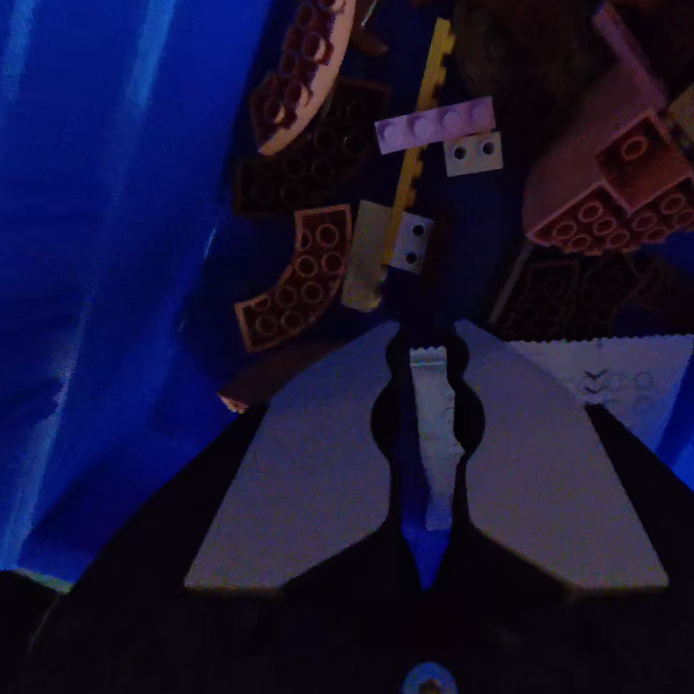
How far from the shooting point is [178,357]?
175mm

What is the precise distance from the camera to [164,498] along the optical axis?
81 mm

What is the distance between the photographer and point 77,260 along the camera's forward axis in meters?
0.111

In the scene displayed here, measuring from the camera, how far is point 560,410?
87mm

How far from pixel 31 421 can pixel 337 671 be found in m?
0.102

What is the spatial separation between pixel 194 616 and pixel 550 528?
4.9cm

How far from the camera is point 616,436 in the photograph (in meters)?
0.079

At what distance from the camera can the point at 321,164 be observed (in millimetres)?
144

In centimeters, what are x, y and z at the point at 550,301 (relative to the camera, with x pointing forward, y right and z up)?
(14.7, 6.7, 1.4)

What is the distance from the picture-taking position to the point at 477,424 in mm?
91

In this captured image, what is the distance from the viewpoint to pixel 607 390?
146mm

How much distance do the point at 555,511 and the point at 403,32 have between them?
13.2 centimetres

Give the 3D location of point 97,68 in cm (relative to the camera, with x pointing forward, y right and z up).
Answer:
(9.2, -4.0, 4.7)

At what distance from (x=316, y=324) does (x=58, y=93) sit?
0.312 ft

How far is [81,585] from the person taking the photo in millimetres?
69

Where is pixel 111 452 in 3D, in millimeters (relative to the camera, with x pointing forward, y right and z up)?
(168, -72, -34)
